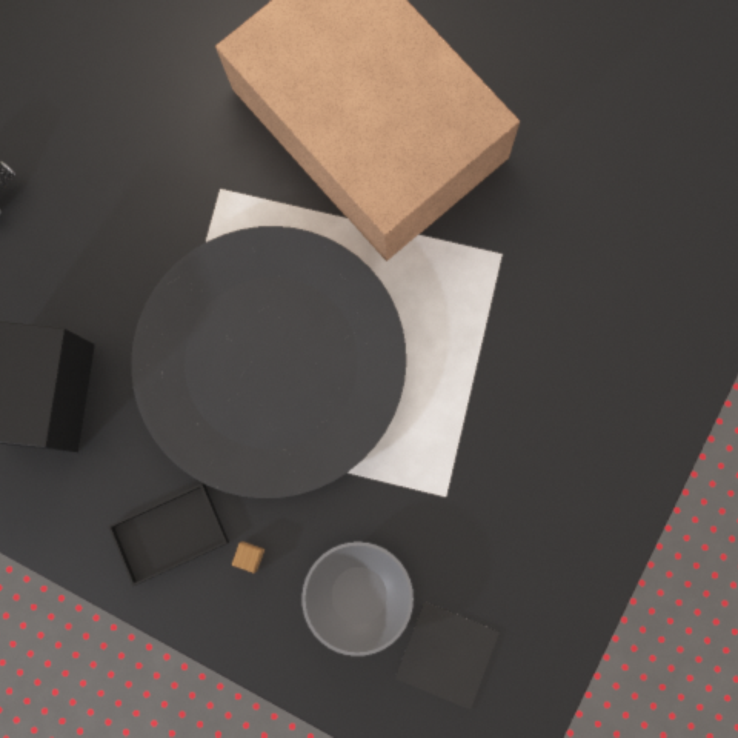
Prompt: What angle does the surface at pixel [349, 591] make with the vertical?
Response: 90°

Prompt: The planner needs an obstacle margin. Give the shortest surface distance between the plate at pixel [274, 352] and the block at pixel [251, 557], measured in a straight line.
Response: 4.2 cm

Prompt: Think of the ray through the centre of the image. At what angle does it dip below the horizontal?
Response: 82°

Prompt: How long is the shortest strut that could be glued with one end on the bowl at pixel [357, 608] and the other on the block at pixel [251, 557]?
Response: 4.9 cm

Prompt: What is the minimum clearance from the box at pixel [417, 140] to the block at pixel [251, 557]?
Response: 29.9 cm

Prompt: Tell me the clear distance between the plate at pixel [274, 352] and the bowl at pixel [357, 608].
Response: 5.7 cm

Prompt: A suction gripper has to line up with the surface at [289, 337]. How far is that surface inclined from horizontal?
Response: 0°

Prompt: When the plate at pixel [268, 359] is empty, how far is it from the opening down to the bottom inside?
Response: 1.6 cm

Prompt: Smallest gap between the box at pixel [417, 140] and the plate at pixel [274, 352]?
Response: 1.9 cm

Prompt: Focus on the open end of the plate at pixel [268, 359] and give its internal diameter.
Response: 25.9 cm

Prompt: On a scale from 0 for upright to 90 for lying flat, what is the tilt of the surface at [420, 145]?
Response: 90°

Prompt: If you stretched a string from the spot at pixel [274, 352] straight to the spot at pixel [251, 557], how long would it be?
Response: 19.4 cm

